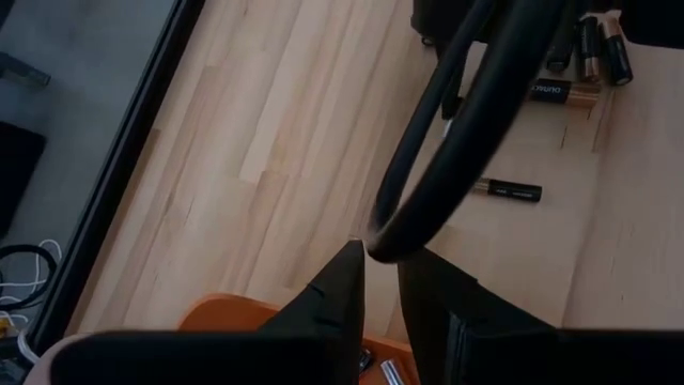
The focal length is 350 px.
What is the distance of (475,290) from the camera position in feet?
0.23

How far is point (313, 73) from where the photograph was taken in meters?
0.30

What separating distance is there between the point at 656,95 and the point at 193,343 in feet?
0.89

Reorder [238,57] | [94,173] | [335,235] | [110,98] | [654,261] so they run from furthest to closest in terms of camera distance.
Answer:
[110,98] > [94,173] > [238,57] > [335,235] > [654,261]

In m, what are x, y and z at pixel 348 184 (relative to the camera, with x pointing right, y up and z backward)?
(0.003, 0.008, -0.261)

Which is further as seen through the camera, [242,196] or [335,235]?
[242,196]

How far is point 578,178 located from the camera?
20.7 centimetres

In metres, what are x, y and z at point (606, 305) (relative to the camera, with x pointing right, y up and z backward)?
(0.143, -0.060, -0.187)

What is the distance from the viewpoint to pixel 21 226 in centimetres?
178.9

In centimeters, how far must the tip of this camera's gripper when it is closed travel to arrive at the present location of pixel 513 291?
13.6

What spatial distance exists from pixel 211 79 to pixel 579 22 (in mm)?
310

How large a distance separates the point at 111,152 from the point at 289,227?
214 mm

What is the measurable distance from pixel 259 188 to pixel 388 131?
0.12 m

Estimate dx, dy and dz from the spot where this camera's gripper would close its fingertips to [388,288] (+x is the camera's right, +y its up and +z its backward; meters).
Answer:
(0.019, -0.043, -0.121)

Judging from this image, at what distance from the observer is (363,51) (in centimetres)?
28.6

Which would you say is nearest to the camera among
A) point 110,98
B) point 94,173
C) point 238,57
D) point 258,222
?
point 258,222

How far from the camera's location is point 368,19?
0.960 feet

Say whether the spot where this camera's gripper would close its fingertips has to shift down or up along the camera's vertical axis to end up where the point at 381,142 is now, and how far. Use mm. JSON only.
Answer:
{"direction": "up", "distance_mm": 59}

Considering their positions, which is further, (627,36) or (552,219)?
(552,219)

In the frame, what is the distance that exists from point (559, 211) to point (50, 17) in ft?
10.31

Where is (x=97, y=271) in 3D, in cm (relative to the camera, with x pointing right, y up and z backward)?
(-24.0, -7.3, -33.3)

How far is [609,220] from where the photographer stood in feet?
0.64

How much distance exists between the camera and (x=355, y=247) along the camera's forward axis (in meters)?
0.10

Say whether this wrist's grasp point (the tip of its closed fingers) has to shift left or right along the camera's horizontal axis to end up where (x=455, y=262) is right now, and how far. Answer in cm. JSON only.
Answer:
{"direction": "right", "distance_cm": 6.1}

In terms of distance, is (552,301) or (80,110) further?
(80,110)

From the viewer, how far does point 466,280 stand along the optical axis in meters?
0.08

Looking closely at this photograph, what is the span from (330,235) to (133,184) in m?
0.23
